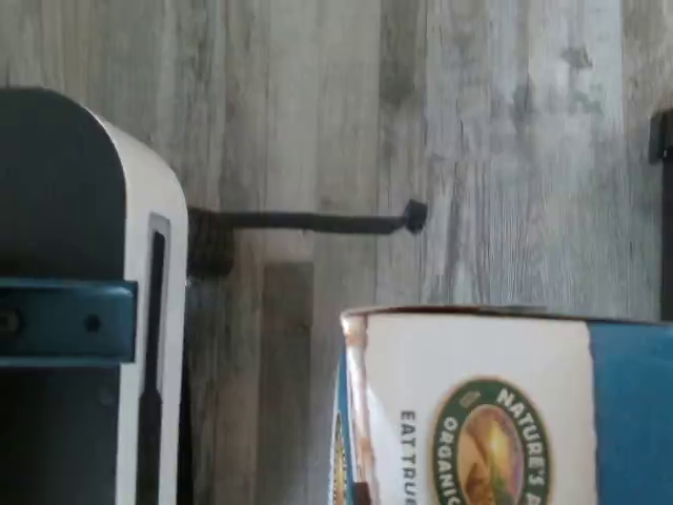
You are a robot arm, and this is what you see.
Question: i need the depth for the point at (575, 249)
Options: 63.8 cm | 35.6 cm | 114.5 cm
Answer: 63.8 cm

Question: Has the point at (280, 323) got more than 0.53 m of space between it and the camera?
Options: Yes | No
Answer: Yes

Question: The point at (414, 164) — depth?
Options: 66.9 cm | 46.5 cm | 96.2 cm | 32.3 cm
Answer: 66.9 cm

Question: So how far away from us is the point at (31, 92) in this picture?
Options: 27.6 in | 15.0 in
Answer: 15.0 in

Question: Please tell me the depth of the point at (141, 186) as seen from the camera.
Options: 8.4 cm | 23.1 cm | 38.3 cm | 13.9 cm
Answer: 38.3 cm

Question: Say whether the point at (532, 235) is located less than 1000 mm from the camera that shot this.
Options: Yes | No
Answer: Yes

